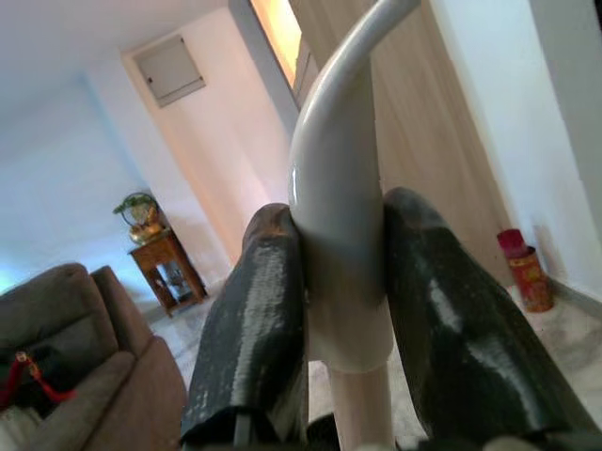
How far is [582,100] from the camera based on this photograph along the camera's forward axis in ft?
3.132

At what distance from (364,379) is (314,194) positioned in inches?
2.28

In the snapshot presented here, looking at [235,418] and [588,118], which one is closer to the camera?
[235,418]

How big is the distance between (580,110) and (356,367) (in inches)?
45.17

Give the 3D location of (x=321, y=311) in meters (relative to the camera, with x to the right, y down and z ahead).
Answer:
(0.005, 0.022, 0.090)

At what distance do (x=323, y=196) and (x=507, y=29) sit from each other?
120.9cm

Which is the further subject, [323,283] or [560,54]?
[560,54]

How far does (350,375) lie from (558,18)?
115.4cm

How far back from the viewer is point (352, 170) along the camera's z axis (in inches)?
3.00

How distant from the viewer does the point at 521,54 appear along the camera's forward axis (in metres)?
1.019

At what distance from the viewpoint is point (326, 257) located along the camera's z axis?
0.274 ft

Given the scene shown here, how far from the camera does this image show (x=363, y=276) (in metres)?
0.086

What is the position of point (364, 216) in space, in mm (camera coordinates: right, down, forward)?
(13, 0, 80)

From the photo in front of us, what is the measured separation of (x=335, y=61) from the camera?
0.229 feet

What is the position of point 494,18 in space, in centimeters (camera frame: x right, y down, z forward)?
(53.5, -55.2, 105.4)

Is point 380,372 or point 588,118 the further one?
point 588,118

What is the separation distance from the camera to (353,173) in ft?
0.251

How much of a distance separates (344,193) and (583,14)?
1.182m

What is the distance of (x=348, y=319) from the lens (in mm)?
91

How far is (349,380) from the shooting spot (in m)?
0.105
